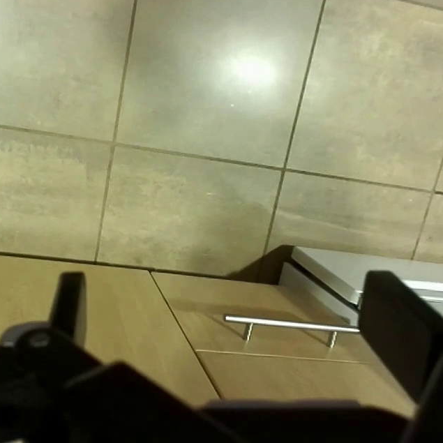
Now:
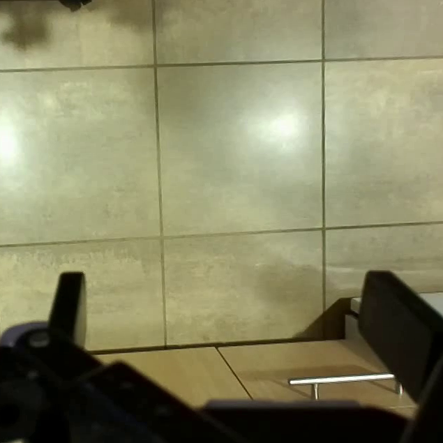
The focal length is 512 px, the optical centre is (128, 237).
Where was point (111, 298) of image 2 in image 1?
[45, 200]
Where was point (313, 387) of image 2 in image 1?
[248, 327]
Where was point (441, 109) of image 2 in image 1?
[430, 68]
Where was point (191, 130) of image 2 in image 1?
[170, 27]
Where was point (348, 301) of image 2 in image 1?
[290, 248]
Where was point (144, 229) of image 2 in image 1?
[96, 131]
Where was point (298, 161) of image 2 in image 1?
[276, 90]
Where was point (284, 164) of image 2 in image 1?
[260, 90]
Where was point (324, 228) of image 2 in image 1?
[285, 169]
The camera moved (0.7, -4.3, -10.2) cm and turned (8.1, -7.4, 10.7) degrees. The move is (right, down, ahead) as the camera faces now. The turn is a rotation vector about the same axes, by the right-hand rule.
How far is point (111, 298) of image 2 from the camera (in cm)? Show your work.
Match in image 1: (45, 200)
Lens distortion: small
Without the rotation = (45, 200) rotated by (-8.1, 7.4, -10.7) degrees = (113, 282)
Disparity in y = 282 - 298 = -16 px
Pixels from centre = 282 - 237 = 45 px
Depth = (focal length * move down - pixels from centre * move ahead) / disparity = (512 * (-4.3) - 45 * (-10.2)) / (-16) = (-2201.6 - (-459)) / (-16) = -1742.6 / (-16) = 108.9 cm
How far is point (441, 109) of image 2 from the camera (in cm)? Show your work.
Match in image 1: (430, 68)
Lens distortion: small
Without the rotation = (430, 68) rotated by (-8.1, 7.4, -10.7) degrees = (477, 74)
Disparity in x = 477 - 441 = 36 px
Pixels from centre = 477 - 128 = 349 px
Depth = (focal length * move right - pixels from centre * move ahead) / disparity = (512 * 0.7 - 349 * (-10.2)) / 36 = (358.4 - (-3559.8)) / 36 = 3918.2 / 36 = 108.8 cm
